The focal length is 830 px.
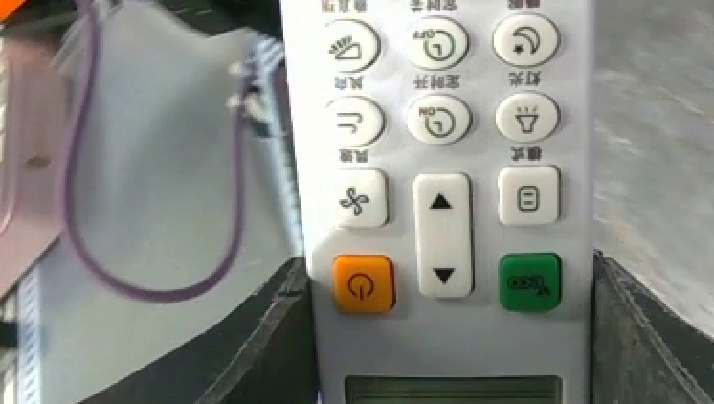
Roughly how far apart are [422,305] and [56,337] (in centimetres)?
65.3

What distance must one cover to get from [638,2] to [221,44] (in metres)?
0.355

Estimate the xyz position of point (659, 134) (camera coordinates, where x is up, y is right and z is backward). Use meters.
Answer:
(0.027, 0.123, -0.324)

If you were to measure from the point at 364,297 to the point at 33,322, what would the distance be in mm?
700

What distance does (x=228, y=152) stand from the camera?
578 mm

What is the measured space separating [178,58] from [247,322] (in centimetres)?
58.9

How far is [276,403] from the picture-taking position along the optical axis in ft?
0.340

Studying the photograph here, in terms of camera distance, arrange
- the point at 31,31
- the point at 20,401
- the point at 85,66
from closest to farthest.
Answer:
1. the point at 20,401
2. the point at 85,66
3. the point at 31,31

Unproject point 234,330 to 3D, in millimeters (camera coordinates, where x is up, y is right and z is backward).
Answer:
(-16, -15, -108)

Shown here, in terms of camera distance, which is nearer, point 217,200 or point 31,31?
point 217,200

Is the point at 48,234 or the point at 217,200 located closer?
the point at 217,200

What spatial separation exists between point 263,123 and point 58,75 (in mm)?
371

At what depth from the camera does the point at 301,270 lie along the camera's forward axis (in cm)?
13.4

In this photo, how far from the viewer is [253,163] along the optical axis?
1.804 ft

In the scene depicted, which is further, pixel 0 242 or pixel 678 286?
pixel 0 242

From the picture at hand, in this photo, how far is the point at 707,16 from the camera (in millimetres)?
317

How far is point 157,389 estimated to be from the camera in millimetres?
89

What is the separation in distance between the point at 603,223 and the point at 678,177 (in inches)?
1.49

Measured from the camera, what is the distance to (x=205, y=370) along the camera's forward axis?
0.310 feet

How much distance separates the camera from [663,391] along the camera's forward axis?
83 millimetres

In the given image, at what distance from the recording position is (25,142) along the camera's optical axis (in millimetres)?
770

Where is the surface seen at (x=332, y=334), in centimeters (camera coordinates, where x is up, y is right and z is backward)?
(-2.1, -0.3, -13.2)

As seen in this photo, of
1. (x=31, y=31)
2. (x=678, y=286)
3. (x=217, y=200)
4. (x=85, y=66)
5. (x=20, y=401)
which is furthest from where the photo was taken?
(x=31, y=31)
